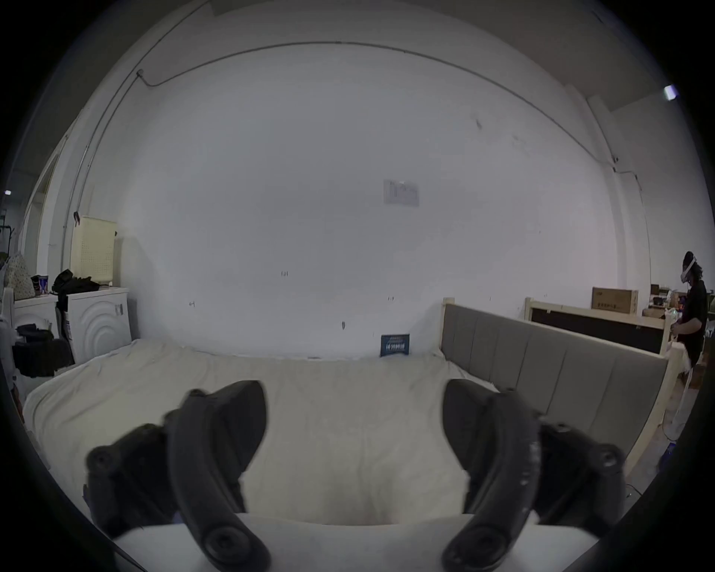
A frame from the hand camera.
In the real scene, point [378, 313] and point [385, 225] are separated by 20.3 inches, point to point.
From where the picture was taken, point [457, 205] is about 49.2 inches away.
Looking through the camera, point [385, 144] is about 45.9 inches away.
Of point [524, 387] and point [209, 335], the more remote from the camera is point [209, 335].
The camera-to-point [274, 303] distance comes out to 44.9 inches.
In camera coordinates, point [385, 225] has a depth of 47.1 inches.
